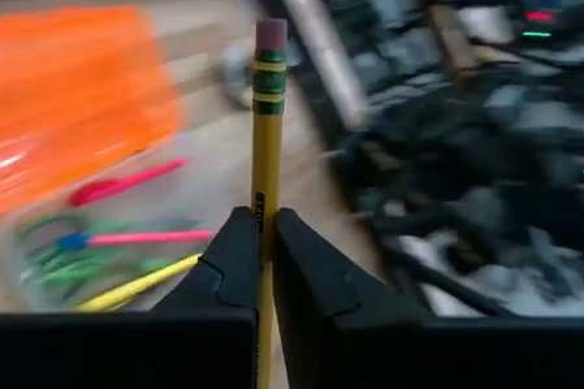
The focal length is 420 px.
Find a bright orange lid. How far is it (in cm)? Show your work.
Location: (48, 98)
Edge pixels: (18, 16), (77, 178)
Apparent size = √((77 - 18)² + (178 - 16)²) = 172 px
Real size ≈ 14.2 cm
Depth = focal length × real size / apparent size = 420 × 14.2 / 172 = 34.7 cm
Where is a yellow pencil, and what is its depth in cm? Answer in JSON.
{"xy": [271, 31], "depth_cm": 9.4}
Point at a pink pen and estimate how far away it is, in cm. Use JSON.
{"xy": [106, 187], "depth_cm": 38.3}
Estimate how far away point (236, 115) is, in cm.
55.3
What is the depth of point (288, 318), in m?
0.081
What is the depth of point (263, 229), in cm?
9.6
